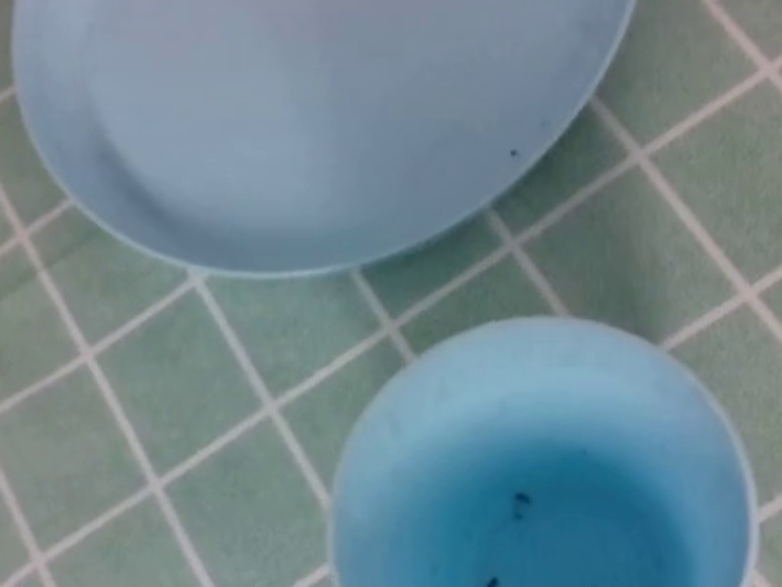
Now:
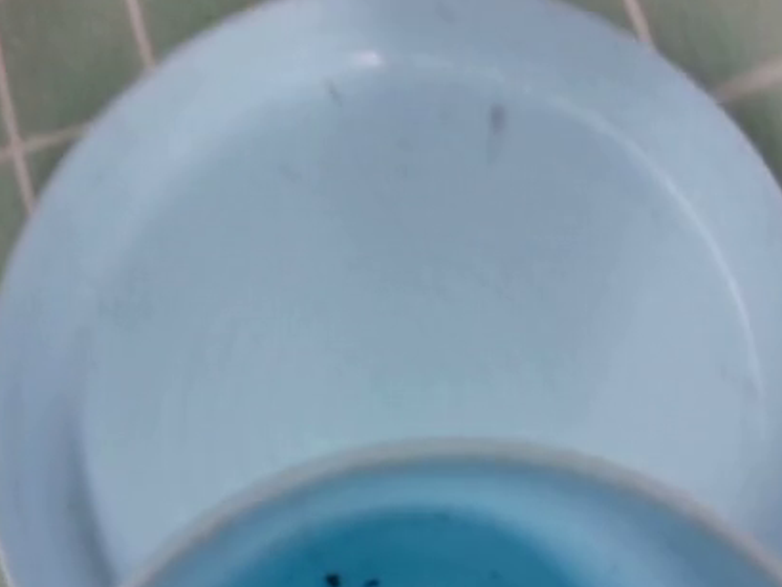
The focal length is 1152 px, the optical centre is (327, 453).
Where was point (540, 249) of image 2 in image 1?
out of view
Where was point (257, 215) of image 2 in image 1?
out of view
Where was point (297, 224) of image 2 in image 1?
out of view
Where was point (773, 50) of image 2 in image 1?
out of view
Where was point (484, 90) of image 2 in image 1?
out of view
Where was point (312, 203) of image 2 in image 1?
out of view
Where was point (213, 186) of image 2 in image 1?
out of view
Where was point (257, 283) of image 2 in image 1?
out of view
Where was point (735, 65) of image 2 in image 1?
out of view
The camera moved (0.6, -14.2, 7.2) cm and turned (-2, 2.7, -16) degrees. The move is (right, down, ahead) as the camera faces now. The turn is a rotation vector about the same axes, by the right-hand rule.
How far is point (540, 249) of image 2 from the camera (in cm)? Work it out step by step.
In image 1: out of view, so can't triangulate
Estimated depth ≈ 28.4 cm
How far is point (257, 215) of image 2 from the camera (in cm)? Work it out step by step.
In image 1: out of view, so can't triangulate
Estimated depth ≈ 29.8 cm
